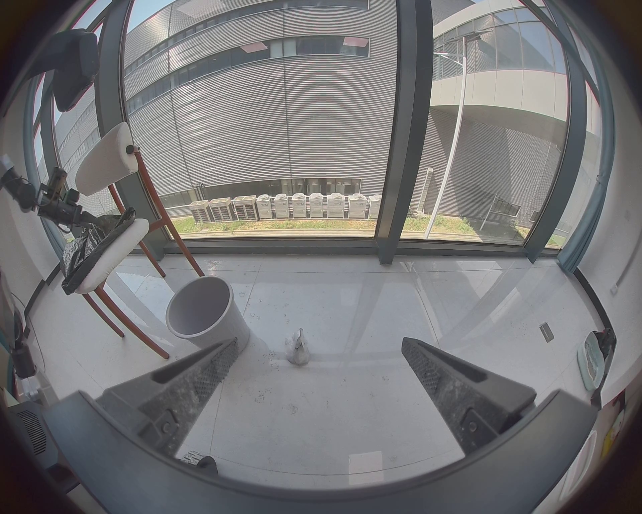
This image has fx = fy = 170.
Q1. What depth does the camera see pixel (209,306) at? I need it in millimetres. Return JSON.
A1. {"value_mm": 556}

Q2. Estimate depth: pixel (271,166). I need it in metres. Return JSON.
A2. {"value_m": 0.761}

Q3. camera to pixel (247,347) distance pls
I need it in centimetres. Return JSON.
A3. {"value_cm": 57.1}

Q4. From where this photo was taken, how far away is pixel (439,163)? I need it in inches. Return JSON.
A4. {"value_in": 27.7}

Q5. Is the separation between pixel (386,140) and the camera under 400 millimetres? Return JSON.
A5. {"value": false}

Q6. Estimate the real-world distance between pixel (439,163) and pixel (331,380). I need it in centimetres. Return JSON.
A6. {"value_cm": 106.2}

